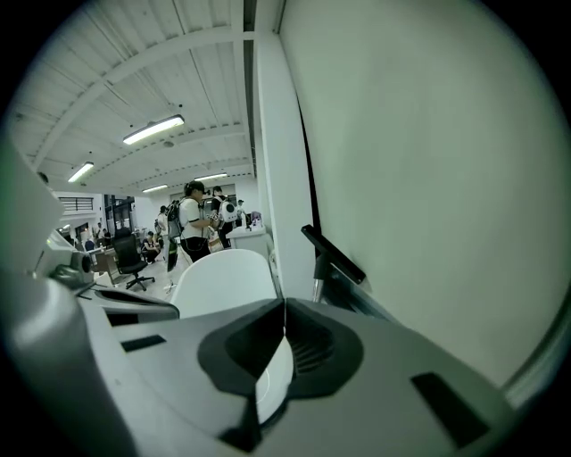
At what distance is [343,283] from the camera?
837mm

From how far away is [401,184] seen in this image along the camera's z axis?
8.51 inches

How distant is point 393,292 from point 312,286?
0.526 m

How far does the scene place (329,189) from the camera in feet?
1.730

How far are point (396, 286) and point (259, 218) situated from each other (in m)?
1.997

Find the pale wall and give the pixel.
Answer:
[429, 178]

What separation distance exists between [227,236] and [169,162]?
12.813 ft

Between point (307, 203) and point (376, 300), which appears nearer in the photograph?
point (376, 300)

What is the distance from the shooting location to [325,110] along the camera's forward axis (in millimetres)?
407

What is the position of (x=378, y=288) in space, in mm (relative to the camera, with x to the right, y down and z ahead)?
(261, 167, 316)

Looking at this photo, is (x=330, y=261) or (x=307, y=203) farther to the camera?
(x=307, y=203)

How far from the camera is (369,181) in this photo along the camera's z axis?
1.005 feet

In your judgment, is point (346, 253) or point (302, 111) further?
point (302, 111)

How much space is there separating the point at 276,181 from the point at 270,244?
1.166 m

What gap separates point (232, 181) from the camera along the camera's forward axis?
529.7cm

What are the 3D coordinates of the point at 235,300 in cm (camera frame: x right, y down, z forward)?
(-42.7, 61.1, 103.7)

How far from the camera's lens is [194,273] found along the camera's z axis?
98.0 centimetres

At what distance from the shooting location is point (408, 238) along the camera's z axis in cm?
22.1
